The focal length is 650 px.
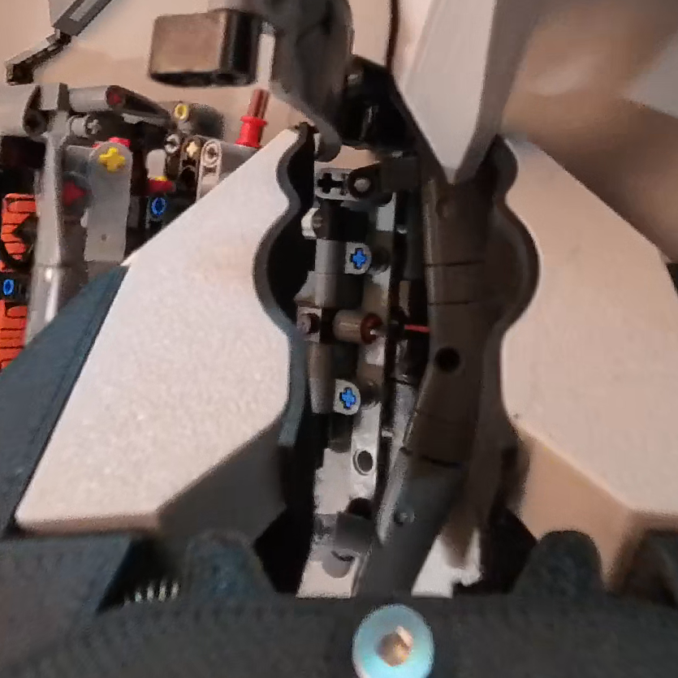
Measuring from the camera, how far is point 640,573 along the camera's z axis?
0.07 metres

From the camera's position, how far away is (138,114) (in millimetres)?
187

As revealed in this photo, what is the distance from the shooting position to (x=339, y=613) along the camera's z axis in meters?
0.06

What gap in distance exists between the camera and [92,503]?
7.0cm

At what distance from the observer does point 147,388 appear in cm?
8.0

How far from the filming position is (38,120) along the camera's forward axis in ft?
0.62

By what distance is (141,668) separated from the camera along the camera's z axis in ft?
0.18

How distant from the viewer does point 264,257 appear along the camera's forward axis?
0.313 feet

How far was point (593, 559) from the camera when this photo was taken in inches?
2.43
